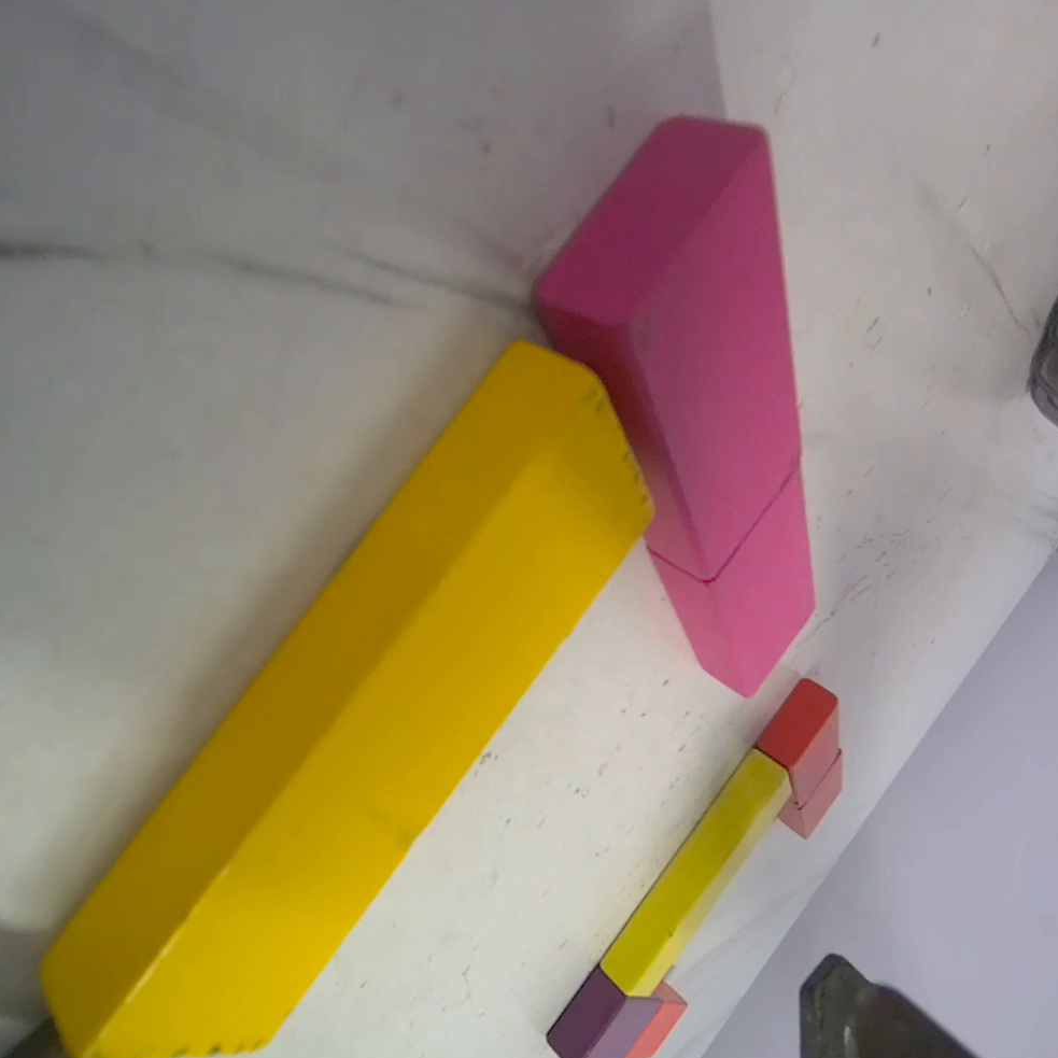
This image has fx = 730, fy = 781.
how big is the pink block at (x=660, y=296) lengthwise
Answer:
61 millimeters
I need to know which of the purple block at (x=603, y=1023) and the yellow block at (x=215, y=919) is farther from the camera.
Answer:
the purple block
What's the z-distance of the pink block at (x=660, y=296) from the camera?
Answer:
81 millimeters
